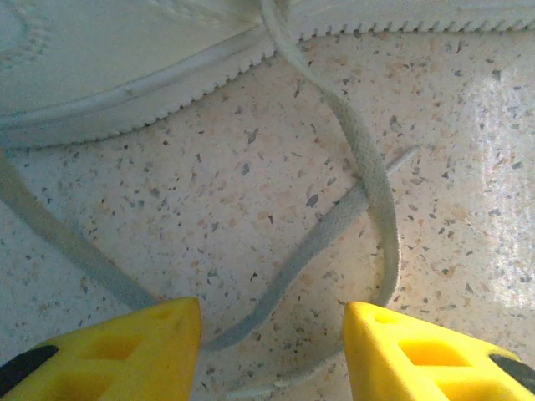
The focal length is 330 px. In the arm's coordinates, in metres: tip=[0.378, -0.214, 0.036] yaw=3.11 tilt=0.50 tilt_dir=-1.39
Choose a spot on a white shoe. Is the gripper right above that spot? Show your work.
White shoe: pixel (94, 70)
Where the gripper would land: (279, 296)
Offset right in the image ≈ -0.044 m
Offset up in the image ≈ 0.067 m
Image right, in the arm's axes = (cos(yaw), sin(yaw)) = (cos(3.11), sin(3.11)) = (-1.000, 0.032)
Image up, in the arm's axes = (-sin(yaw), cos(yaw)) = (-0.032, -1.000)
Move = offset right × image right + offset up × image up = -0.044 × (-1.000, 0.032) + 0.067 × (-0.032, -1.000) = (0.042, -0.068) m
New position = tip + move = (0.378, -0.214) + (0.042, -0.068) = (0.420, -0.282) m
Distance to move = √(0.042² + (-0.068)²) = 0.080 m
Lined up (within 0.02 m)? 0.080 ≥ 0.02, so no
